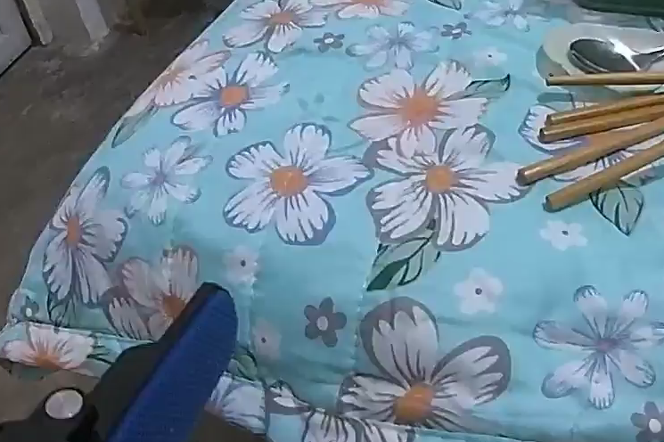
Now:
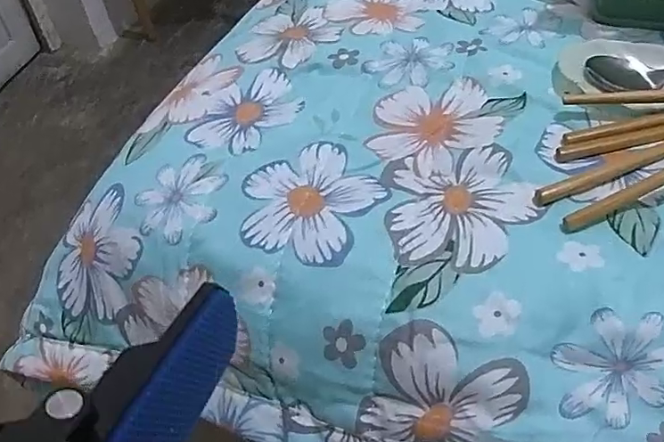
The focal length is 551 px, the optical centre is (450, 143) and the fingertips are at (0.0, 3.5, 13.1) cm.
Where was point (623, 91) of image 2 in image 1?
[607, 73]
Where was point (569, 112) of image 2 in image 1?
[553, 93]
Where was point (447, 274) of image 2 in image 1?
[429, 252]
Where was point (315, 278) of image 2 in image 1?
[297, 257]
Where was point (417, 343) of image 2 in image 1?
[398, 321]
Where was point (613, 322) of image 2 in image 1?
[596, 300]
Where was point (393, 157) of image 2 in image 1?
[376, 137]
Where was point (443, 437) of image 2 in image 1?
[424, 416]
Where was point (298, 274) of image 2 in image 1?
[280, 252]
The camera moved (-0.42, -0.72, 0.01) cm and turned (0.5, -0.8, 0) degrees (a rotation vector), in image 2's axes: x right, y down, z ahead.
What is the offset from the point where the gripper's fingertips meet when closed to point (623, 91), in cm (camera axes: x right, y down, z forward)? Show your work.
Same point in image 1: (607, 73)
Lens distortion: too large to triangulate
Depth by eye: about 27.6 cm
Right of the camera: about 9.0 cm
Down from the camera: about -2.7 cm
From the fingertips = (right, down, depth) - fingertips = (9.0, -2.7, 27.6) - (0.0, 3.5, 13.1) = (9.0, -6.2, 14.5) cm
Between the fingers? no
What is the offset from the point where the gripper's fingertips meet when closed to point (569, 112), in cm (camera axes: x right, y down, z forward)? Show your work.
Same point in image 1: (553, 93)
Lens distortion: small
Corrected for the turn = (553, 93) rotated by (-0.5, 0.8, 0) degrees = (561, 98)
Shift in y = 98 - 112 = -14 px
Pixels from centre = 98 - 143 = -45 px
Depth = (focal length * move down - pixels from centre * move ahead) / shift = (551 * (-0.72) - (-45) * 0.01) / (-14) = (-396.72 - (-0.45)) / (-14) = -396.27 / (-14) = 28.3 cm
Right of the camera: about 6.3 cm
Down from the camera: about -1.6 cm
From the fingertips = (right, down, depth) - fingertips = (6.3, -1.6, 28.3) - (0.0, 3.5, 13.1) = (6.3, -5.1, 15.2) cm
Between the fingers? no
